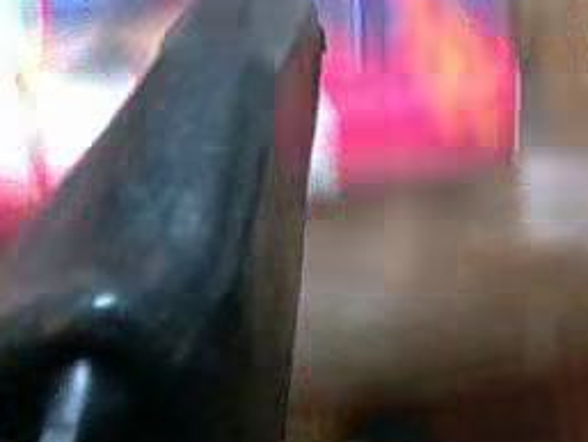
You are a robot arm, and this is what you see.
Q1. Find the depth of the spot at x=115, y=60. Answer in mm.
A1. 270 millimeters

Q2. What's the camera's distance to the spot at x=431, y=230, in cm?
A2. 27.0 centimeters

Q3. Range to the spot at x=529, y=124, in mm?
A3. 262 millimeters

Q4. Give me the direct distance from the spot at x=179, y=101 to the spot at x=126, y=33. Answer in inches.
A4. 8.3 inches

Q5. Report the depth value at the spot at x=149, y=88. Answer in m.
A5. 0.071 meters

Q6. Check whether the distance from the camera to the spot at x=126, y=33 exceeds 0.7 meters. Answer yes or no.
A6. no

